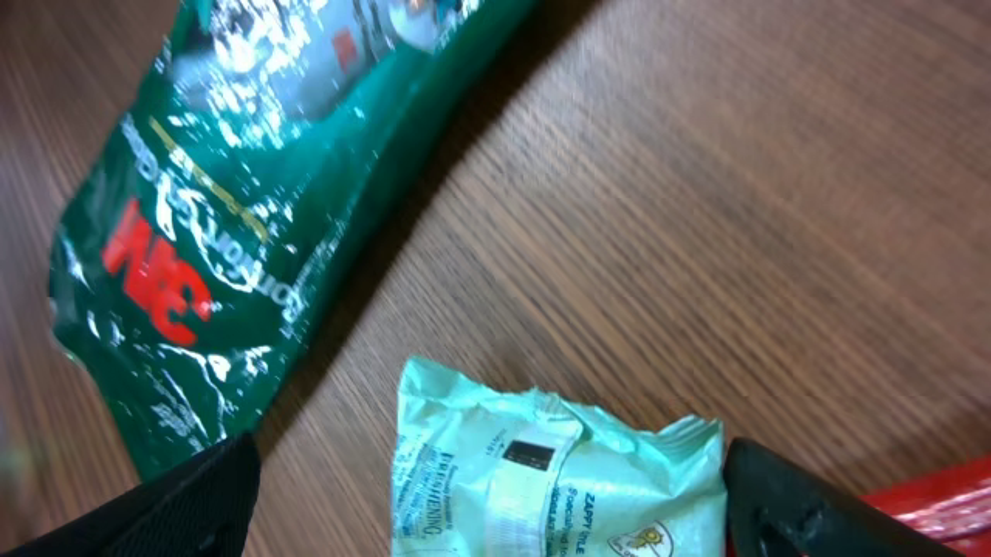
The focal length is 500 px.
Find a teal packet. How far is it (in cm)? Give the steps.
Pixel: (531, 478)
Endpoints: (395, 457), (720, 457)
Size in pixels = 720 − 395 = 325 px
Physical size ≈ 6.7 cm
Depth = focal length × physical size / size in pixels = 500 × 6.7 / 325 = 10.3 cm
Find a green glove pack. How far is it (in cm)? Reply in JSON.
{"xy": [273, 136], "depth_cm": 15.6}
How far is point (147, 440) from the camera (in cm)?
18.6
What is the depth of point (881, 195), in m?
0.11
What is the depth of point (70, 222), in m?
0.20
